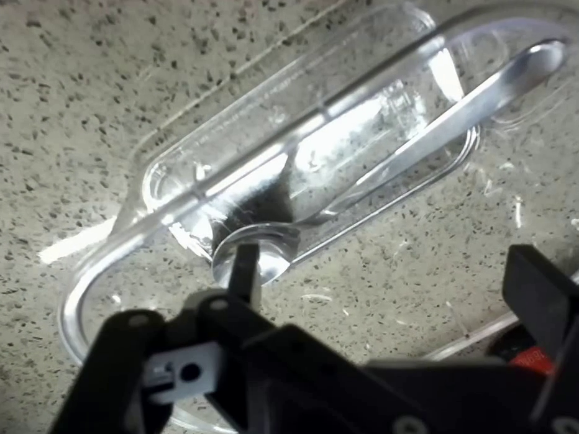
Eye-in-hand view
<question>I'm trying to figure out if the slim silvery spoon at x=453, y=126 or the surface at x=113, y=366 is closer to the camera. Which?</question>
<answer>surface at x=113, y=366</answer>
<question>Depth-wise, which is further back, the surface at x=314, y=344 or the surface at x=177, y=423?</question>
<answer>surface at x=177, y=423</answer>
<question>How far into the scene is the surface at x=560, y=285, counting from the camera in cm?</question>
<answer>12.7</answer>
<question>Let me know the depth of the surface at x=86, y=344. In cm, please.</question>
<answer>26.4</answer>
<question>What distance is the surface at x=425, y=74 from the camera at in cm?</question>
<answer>20.3</answer>
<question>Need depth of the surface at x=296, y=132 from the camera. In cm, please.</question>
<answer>21.0</answer>
